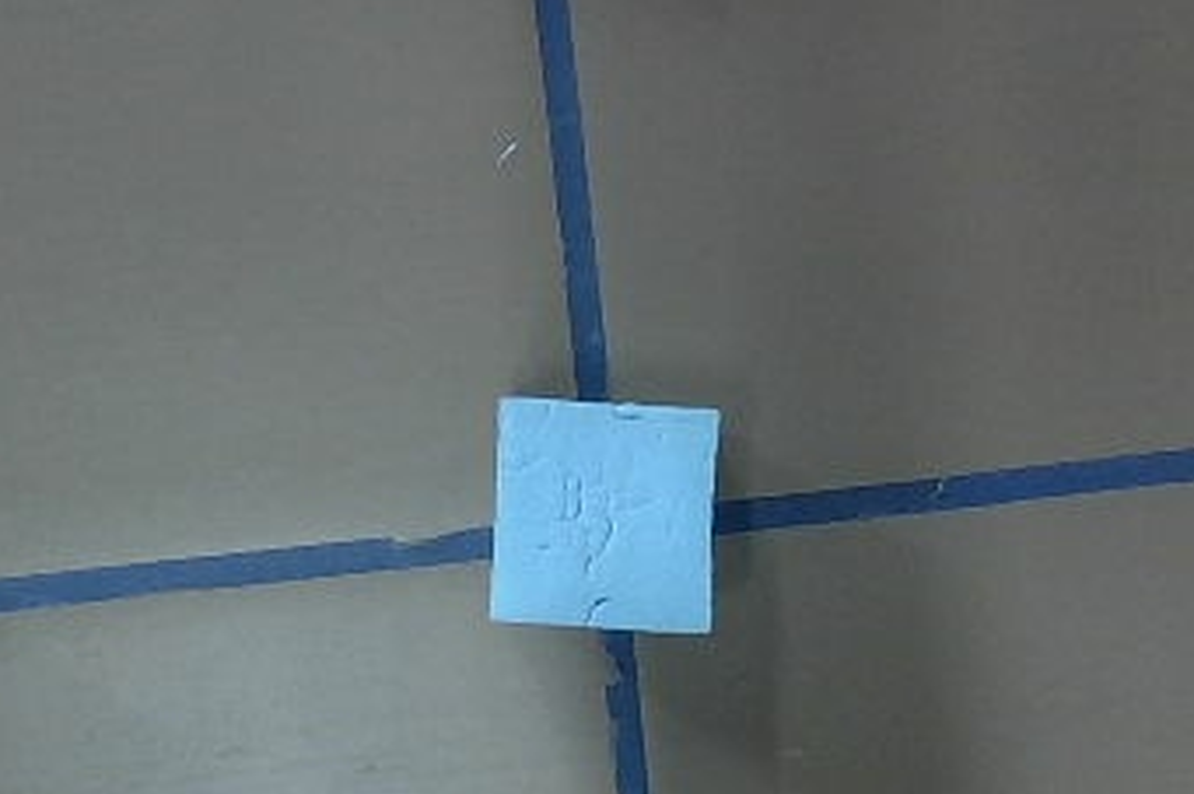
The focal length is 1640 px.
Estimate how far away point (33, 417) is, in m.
0.495
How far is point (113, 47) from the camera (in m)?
0.483
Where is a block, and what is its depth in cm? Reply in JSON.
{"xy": [604, 484], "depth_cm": 44.1}
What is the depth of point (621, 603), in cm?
44.4
